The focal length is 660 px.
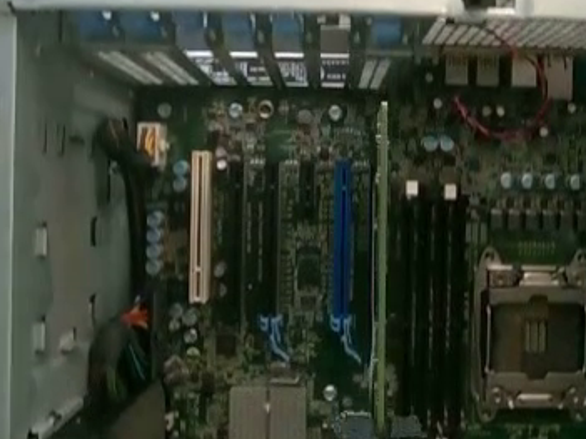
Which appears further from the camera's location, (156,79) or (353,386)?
(353,386)

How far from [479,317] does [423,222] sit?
6.5 cm

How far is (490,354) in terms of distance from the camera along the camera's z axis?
38.2 centimetres

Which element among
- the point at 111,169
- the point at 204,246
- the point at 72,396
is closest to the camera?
the point at 72,396

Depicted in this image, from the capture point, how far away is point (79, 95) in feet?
1.009

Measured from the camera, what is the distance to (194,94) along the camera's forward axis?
0.389 metres

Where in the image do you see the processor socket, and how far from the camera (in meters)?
(536, 334), 0.380 meters

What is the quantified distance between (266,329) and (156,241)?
0.081m

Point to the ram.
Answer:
(381, 269)

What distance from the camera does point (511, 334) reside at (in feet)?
1.250

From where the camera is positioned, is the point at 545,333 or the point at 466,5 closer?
the point at 466,5

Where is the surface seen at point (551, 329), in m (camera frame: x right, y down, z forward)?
(0.153, 0.065, 0.380)

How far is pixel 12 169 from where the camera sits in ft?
0.815

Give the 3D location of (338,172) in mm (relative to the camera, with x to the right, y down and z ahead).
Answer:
(27, -27, 379)

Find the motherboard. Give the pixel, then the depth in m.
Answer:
(296, 287), 0.390 m

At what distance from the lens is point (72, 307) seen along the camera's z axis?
1.023ft

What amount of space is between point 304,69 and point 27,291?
163mm

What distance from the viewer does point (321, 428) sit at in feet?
1.283

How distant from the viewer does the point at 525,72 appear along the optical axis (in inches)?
13.78

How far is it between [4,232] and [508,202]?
10.55 inches
